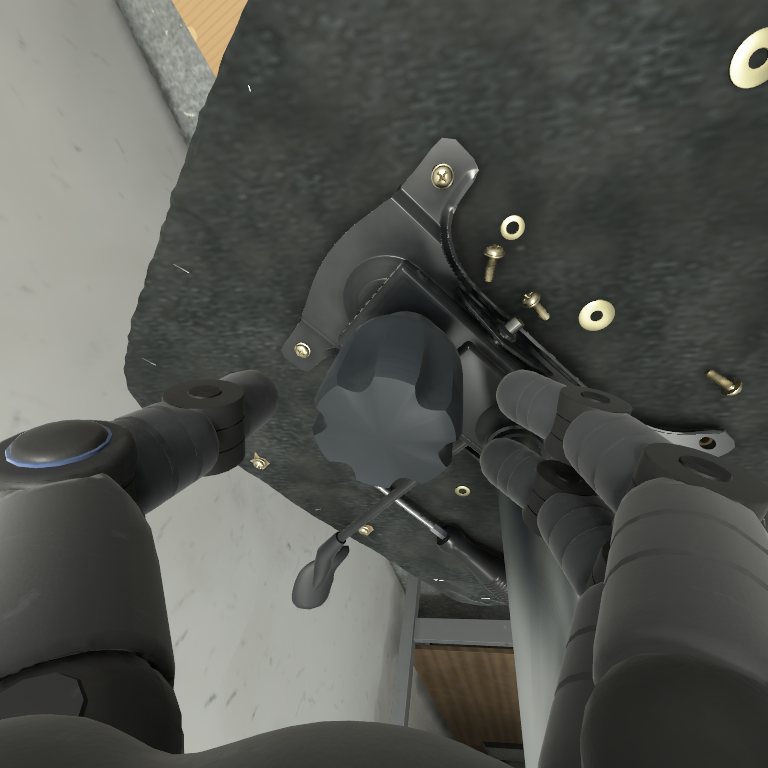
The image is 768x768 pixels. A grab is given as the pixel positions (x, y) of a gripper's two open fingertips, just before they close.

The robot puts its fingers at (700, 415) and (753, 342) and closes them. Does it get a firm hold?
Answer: Yes

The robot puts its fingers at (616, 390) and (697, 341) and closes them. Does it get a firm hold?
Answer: No

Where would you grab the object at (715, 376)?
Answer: [[691, 361], [747, 391]]

